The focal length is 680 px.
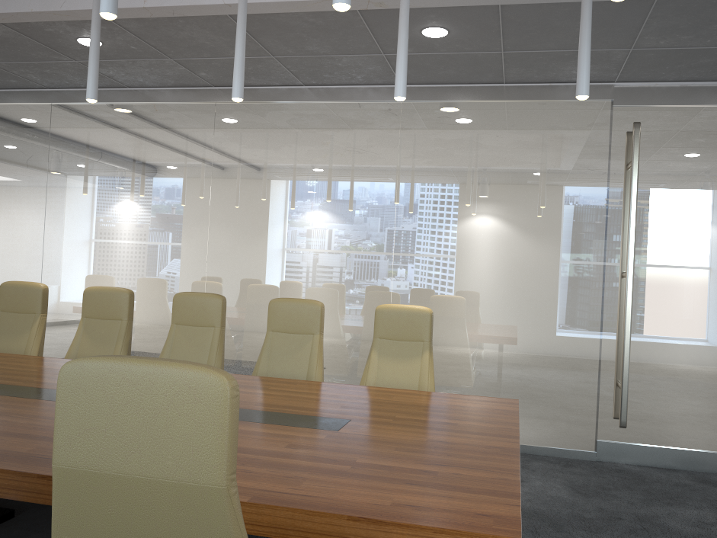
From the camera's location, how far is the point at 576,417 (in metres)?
6.29

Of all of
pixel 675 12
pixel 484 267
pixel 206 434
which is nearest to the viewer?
pixel 206 434

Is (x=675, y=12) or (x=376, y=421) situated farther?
(x=675, y=12)

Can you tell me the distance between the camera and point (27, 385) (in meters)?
3.80

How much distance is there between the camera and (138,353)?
7.33 meters

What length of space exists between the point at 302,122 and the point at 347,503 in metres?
5.33

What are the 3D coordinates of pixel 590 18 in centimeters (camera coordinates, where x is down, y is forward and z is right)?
(-135, 362, 125)

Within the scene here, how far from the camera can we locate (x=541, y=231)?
6.39 metres

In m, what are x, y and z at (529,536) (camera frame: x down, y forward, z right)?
(1.71, 4.31, 1.09)

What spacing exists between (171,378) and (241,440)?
1.43 meters

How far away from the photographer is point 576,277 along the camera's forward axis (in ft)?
20.7

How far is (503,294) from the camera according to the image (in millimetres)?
6458

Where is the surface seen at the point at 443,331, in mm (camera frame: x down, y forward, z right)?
(612, 6584, 824)

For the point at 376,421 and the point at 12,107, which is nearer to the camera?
the point at 376,421

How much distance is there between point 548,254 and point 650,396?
1.58 metres

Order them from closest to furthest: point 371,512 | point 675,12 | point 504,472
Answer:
point 371,512 < point 504,472 < point 675,12

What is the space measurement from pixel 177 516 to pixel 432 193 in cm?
540

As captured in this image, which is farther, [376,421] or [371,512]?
[376,421]

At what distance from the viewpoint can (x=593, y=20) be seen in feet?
15.7

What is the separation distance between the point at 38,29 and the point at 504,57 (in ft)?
12.8

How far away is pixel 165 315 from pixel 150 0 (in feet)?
11.2

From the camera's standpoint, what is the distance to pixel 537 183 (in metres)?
6.40

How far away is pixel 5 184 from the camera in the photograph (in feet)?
25.4
